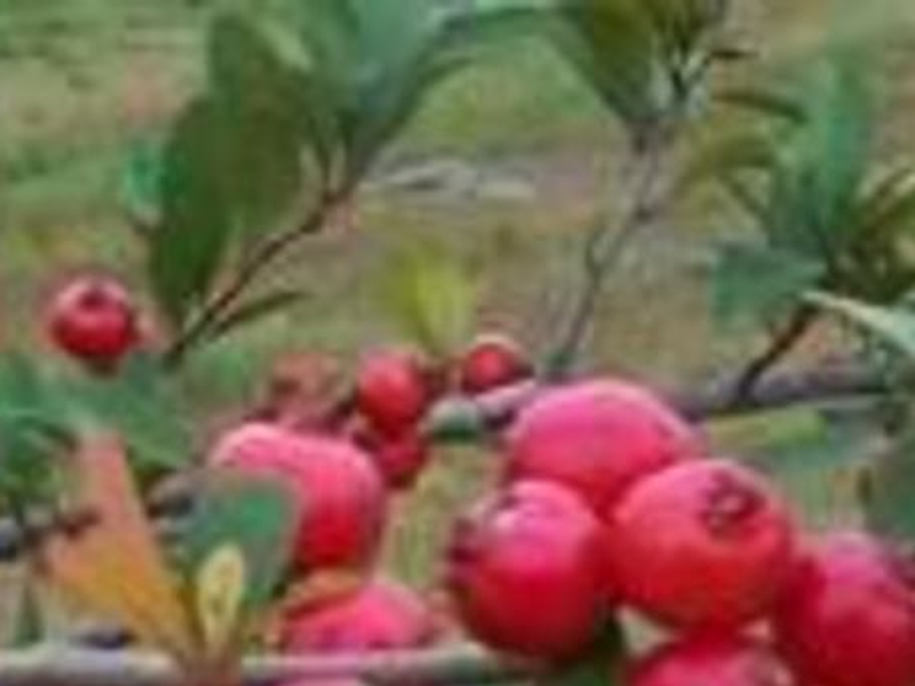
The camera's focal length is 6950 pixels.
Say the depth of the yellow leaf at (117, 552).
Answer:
Around 480 mm.
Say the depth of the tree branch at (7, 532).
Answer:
Around 553 mm.
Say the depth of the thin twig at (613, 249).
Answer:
Around 549 mm.
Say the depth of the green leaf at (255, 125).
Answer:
Around 546 mm.
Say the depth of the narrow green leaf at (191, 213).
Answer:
Around 556 mm.
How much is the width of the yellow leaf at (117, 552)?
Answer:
8 mm wide.
